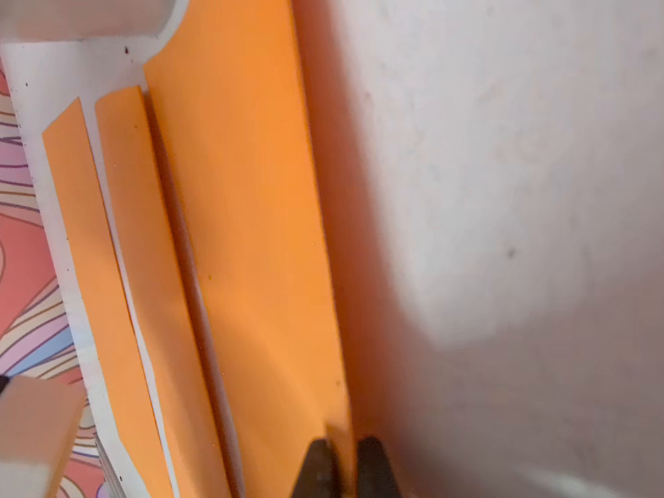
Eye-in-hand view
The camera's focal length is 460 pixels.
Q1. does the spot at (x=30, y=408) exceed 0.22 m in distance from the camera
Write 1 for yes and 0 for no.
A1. 0

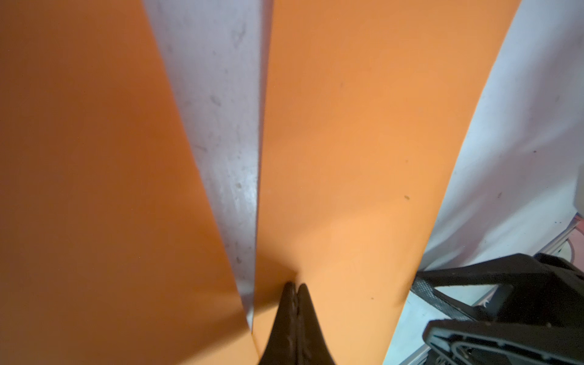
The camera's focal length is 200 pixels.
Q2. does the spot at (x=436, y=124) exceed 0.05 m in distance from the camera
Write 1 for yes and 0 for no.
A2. 1

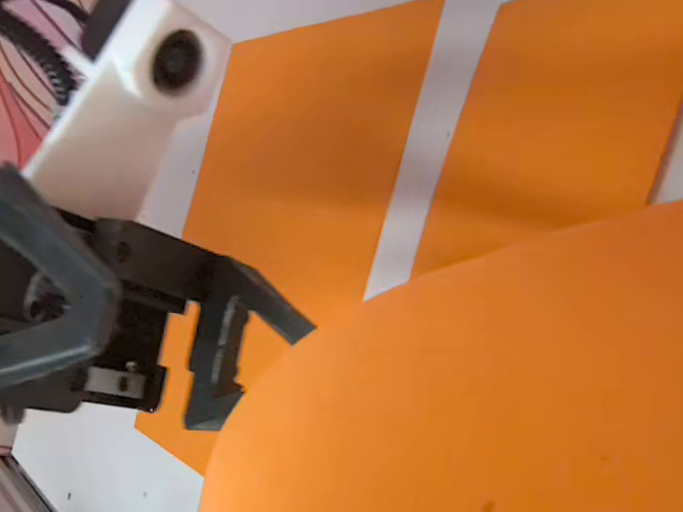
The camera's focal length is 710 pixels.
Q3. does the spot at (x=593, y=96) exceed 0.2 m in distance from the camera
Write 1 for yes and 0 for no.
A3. 1

